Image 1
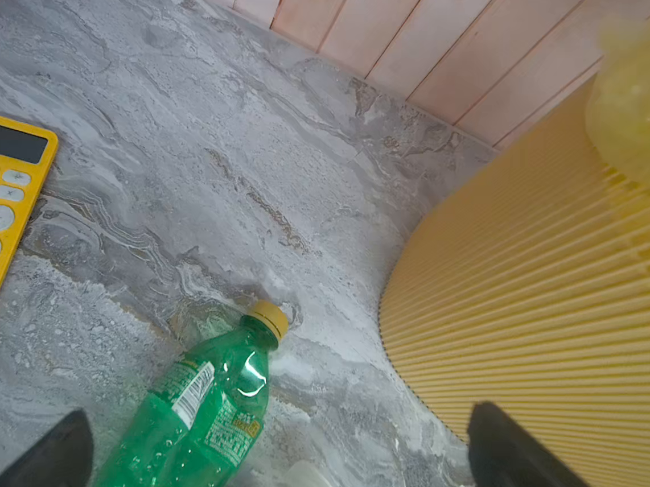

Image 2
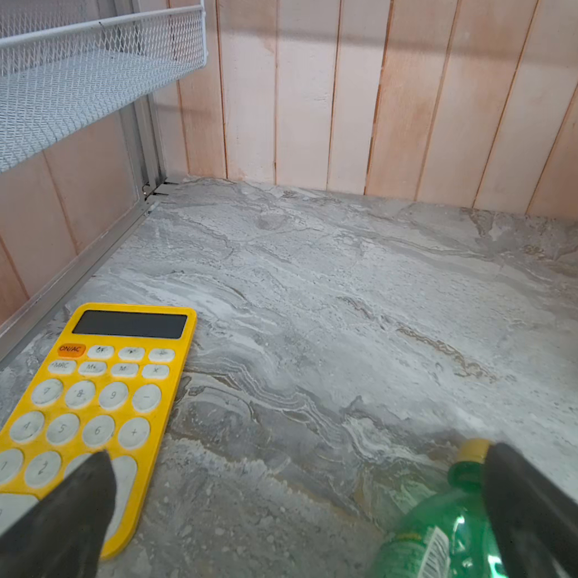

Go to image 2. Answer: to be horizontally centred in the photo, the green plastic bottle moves left.
